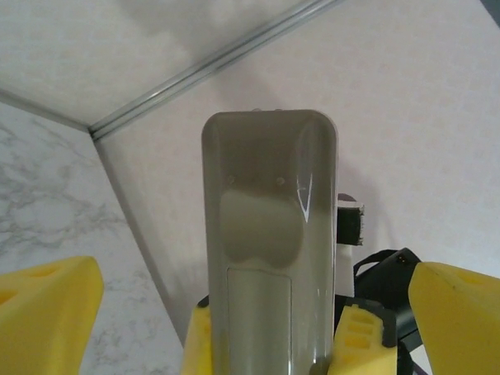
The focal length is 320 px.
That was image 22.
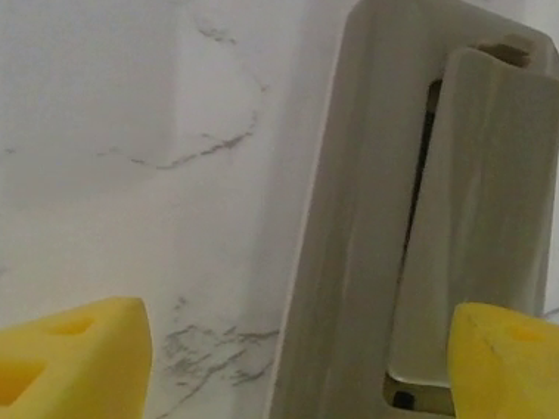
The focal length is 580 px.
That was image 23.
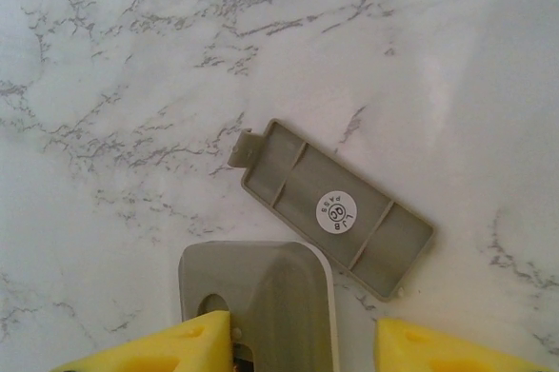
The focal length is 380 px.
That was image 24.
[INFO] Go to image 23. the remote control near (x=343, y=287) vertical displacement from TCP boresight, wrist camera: Up by 6 millimeters.
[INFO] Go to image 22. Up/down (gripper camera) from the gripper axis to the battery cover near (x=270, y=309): Down.
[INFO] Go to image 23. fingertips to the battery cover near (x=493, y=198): Right by 33 millimeters / up by 16 millimeters / forward by 16 millimeters.
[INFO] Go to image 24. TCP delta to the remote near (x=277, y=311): Left by 7 millimeters / up by 9 millimeters / back by 1 millimeter.
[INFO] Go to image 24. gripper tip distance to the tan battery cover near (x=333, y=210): 33 millimeters.
